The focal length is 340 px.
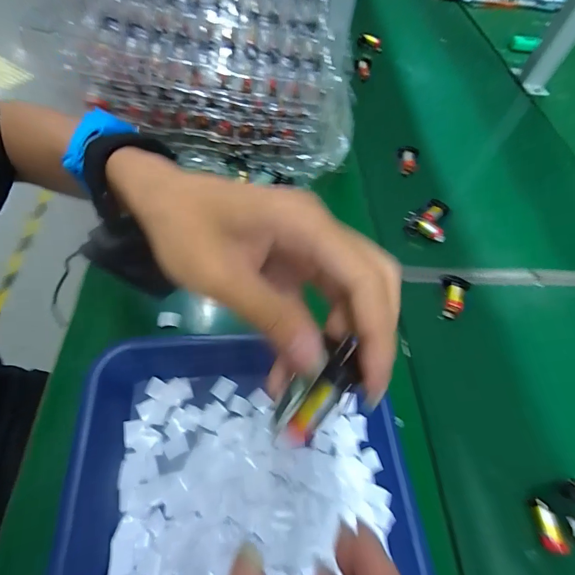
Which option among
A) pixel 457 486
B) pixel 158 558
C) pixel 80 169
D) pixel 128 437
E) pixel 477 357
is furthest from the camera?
pixel 477 357

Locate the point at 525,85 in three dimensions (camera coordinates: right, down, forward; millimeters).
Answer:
(506, -431, 732)

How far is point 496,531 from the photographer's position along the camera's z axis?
0.60 meters

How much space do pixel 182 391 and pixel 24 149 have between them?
234 millimetres

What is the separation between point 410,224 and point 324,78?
211 millimetres

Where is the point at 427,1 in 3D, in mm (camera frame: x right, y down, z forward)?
(398, -816, 979)

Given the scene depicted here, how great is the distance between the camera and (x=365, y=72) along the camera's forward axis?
673mm

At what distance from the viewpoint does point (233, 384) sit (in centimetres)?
31.7

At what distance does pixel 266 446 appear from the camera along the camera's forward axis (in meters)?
0.29

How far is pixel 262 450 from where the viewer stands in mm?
291

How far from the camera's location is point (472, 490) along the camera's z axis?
0.66 m

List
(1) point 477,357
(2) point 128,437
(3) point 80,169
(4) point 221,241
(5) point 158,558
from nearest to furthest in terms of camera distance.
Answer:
1. (4) point 221,241
2. (3) point 80,169
3. (5) point 158,558
4. (2) point 128,437
5. (1) point 477,357

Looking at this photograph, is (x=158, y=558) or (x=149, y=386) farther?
(x=149, y=386)

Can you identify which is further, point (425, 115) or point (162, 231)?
point (425, 115)

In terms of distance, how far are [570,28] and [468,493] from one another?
0.89m

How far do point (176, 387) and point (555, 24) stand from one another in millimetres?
911

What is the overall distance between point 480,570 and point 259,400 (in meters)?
0.57

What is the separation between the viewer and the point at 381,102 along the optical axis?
2.736 ft

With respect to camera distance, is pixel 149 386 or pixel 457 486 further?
pixel 457 486

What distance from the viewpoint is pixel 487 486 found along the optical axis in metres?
0.64

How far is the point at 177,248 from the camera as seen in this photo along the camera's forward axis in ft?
0.51

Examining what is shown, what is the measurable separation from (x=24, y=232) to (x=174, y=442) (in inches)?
12.44

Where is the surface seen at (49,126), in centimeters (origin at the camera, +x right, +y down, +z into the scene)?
(-18.1, -12.3, 26.2)
